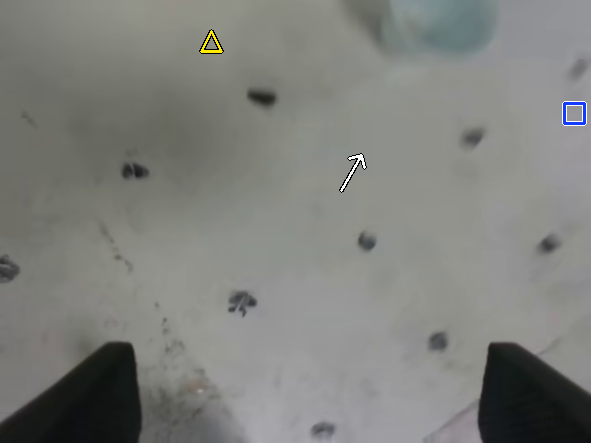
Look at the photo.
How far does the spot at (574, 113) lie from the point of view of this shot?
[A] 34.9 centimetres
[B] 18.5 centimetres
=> [A] 34.9 centimetres
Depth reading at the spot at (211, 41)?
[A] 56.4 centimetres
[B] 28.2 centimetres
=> [B] 28.2 centimetres
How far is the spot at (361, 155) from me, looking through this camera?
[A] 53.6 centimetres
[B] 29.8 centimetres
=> [B] 29.8 centimetres
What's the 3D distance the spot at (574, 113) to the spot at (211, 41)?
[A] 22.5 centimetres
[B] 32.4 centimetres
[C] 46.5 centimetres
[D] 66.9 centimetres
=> [A] 22.5 centimetres
